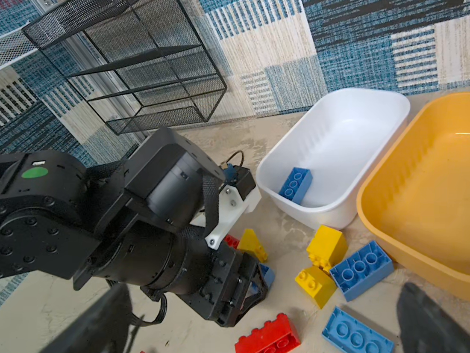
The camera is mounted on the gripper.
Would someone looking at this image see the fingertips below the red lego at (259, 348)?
no
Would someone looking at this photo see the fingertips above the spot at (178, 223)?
no
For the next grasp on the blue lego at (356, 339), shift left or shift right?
right
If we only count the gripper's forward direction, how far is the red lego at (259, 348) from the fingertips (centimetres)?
11.4cm
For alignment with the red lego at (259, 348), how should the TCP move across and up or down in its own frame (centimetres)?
0.3cm left, 22.7cm down
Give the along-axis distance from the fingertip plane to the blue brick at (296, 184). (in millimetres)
310mm
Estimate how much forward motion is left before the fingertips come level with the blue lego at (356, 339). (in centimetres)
11.3cm
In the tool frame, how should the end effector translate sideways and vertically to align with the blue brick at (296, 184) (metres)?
0.054m right, 0.173m down
